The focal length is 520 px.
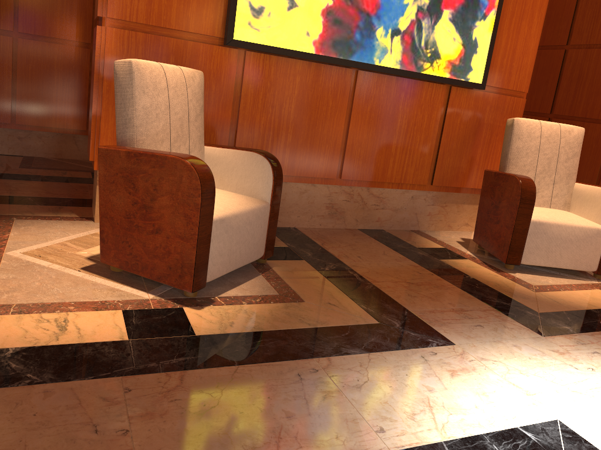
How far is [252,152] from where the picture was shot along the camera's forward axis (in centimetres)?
267

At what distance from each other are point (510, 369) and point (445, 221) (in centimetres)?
227

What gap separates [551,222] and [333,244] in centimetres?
138

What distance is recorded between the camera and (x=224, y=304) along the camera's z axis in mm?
2211

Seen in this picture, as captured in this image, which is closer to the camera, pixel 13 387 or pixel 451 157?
pixel 13 387

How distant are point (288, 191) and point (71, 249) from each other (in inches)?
57.4

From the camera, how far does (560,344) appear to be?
230cm

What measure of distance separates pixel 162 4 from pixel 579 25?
5.06 meters

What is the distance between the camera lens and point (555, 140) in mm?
3623

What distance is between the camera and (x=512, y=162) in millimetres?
3628

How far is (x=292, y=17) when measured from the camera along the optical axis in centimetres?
316

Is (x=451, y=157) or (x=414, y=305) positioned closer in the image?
(x=414, y=305)

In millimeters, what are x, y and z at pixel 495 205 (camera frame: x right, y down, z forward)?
(1317, 12, 3520)

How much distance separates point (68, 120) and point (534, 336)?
431cm

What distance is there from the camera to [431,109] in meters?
3.81

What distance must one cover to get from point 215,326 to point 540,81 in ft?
19.1

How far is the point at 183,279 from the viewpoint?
2.17m

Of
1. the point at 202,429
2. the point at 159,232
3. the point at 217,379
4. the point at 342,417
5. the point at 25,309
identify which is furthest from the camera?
the point at 159,232

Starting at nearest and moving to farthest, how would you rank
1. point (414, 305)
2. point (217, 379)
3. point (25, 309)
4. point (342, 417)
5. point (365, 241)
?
point (342, 417) → point (217, 379) → point (25, 309) → point (414, 305) → point (365, 241)

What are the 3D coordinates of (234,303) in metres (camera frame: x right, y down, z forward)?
(-0.28, 0.43, 2.23)

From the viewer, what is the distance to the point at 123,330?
73.7 inches

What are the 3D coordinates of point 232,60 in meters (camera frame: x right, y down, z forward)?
(-0.41, -0.87, 3.14)

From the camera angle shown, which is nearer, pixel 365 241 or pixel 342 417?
pixel 342 417
